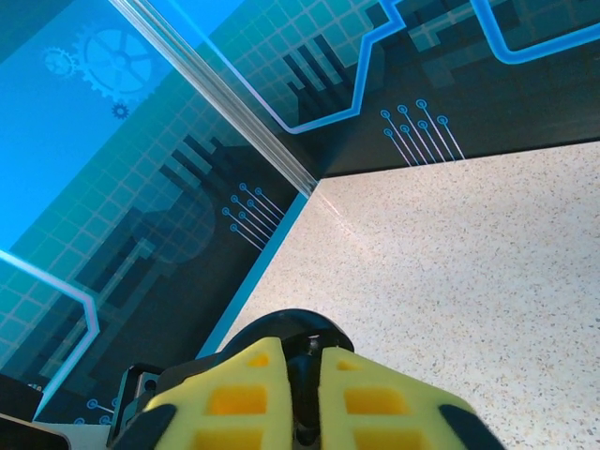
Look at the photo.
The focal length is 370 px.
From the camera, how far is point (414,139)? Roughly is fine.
About 26 inches
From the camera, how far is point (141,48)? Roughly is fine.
About 29 inches
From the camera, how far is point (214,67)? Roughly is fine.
About 31 inches
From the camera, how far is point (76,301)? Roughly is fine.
About 27 inches
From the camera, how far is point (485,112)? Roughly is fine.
About 21 inches
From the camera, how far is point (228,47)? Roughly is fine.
About 28 inches
